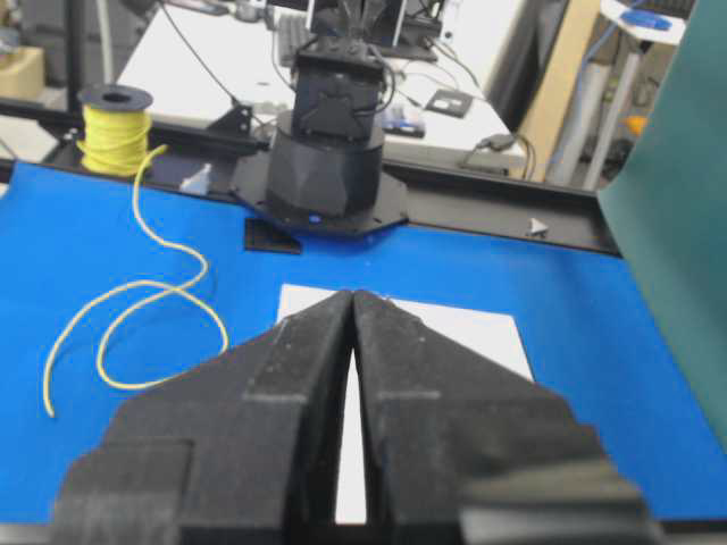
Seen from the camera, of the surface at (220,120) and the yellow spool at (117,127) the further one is the surface at (220,120).
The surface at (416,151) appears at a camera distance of 1092 mm.
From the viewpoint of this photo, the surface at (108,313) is 592 mm away.
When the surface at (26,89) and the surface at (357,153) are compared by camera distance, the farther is the surface at (26,89).
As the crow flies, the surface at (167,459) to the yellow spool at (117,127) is 773 mm.
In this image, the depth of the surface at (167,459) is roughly 70 mm.
